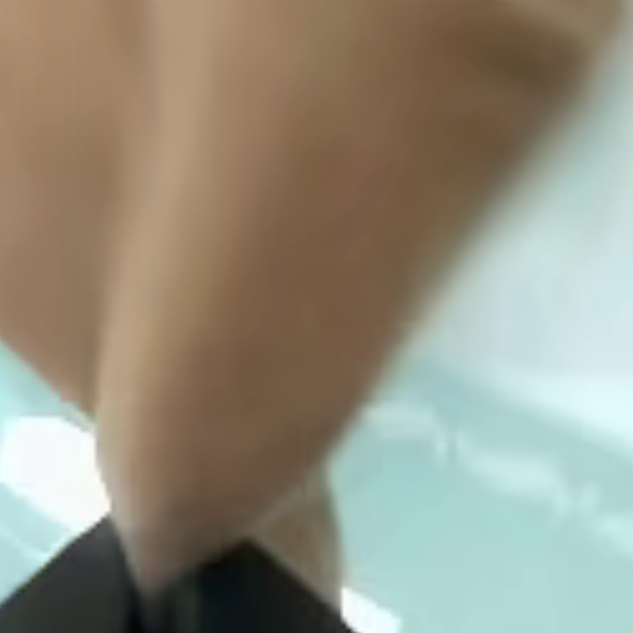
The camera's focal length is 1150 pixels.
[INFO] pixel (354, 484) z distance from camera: 13.5 inches
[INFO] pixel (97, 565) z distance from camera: 6.2 inches
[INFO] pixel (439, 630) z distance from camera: 13.2 inches
